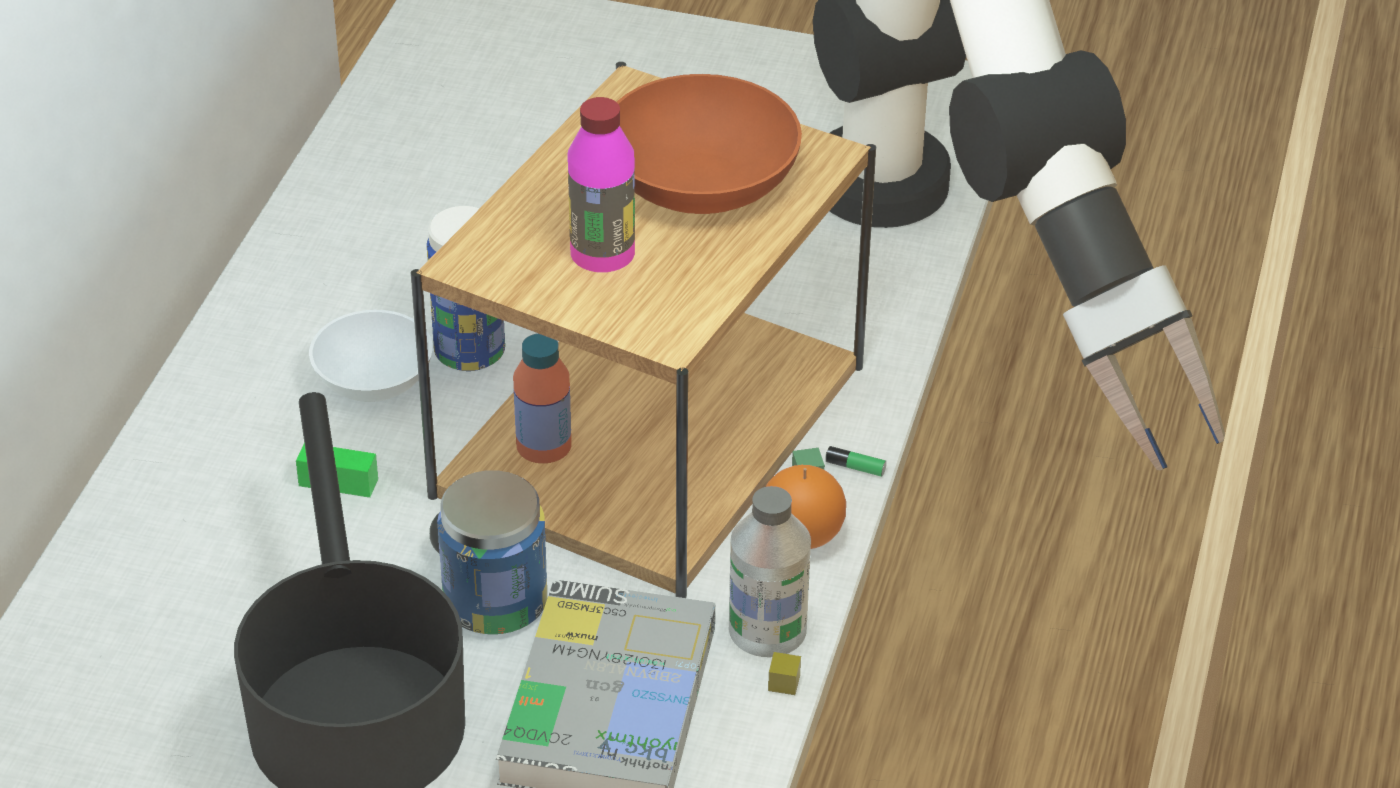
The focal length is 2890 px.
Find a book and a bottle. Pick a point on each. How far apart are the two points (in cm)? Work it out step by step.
Book: pixel (607, 690), depth: about 220.5 cm
Bottle: pixel (601, 190), depth: about 219.2 cm
Gap across the image: about 38.1 cm
Depth gap = 220.5 - 219.2 = 1.3 cm
Total distance = sqrt(gap across the image^2 + depth gap^2) = sqrt(38.1^2 + 1.3^2) = 38.1 cm
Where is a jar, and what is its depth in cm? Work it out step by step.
Position in the image: (493, 551)
Edges: (487, 471), (498, 633)
Size in the image = sqrt((498 - 487)^2 + (633 - 471)^2) = 162 px
Actual size: about 12.8 cm
Depth = focal length * actual size / size in the image = 2890 * 12.8 / 162 = 228.3 cm
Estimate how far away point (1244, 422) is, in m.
1.902
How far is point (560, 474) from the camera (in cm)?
240.3
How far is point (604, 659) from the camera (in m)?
2.229
